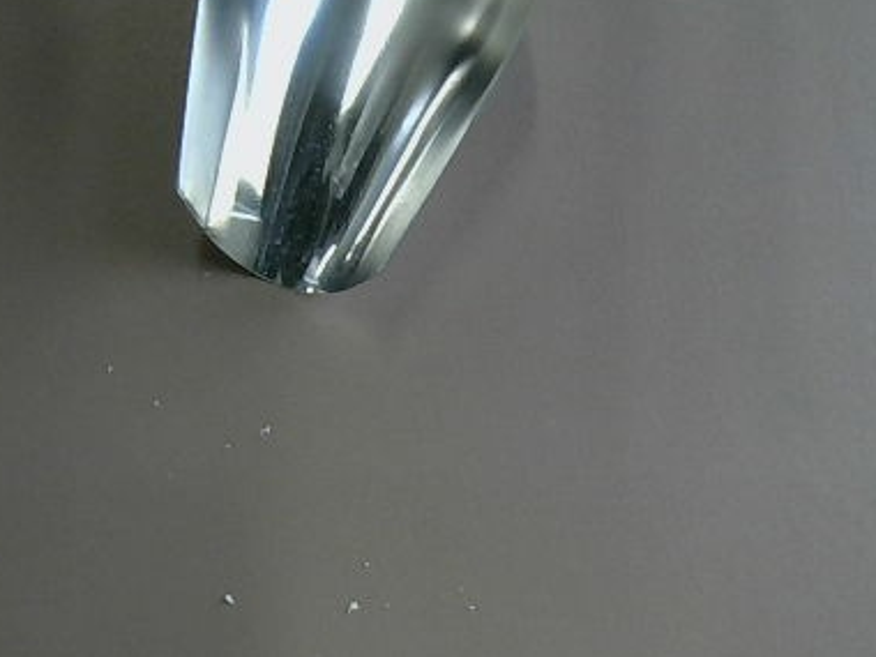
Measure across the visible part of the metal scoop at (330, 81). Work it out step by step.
Physical size ≈ 8.7 cm
Edges: (193, 66), (481, 99)
Apparent size = √((481 − 193)² + (99 − 66)²) = 290 px
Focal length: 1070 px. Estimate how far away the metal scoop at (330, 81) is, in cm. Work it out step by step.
Distance = focal length × physical size ÷ apparent size = 1070 × 8.7 ÷ 290 = 32.1 cm
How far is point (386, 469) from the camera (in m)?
0.35
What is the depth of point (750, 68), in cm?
35.5
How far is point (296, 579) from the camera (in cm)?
34.3
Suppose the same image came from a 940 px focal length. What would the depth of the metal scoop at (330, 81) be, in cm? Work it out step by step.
Distance = focal length × physical size ÷ apparent size = 940 × 8.7 ÷ 290 = 28.2 cm
